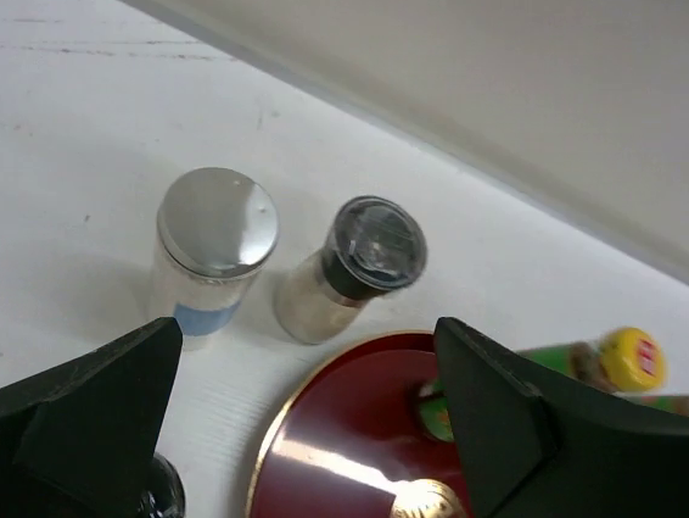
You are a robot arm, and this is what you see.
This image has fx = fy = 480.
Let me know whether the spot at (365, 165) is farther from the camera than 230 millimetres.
Yes.
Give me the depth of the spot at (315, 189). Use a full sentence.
The z-distance from the camera to the spot at (315, 189) is 449 millimetres.
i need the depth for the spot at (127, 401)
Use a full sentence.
Measured from the camera, the spot at (127, 401) is 108 millimetres away.
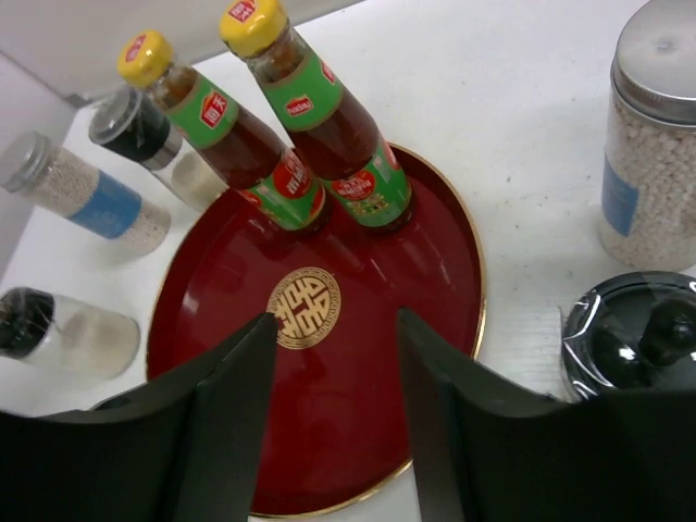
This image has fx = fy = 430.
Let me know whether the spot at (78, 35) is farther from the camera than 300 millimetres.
Yes.
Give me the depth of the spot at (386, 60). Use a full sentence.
The z-distance from the camera to the spot at (386, 60) is 428 millimetres.
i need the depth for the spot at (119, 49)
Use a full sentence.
Measured from the camera, the spot at (119, 49) is 648 millimetres away.
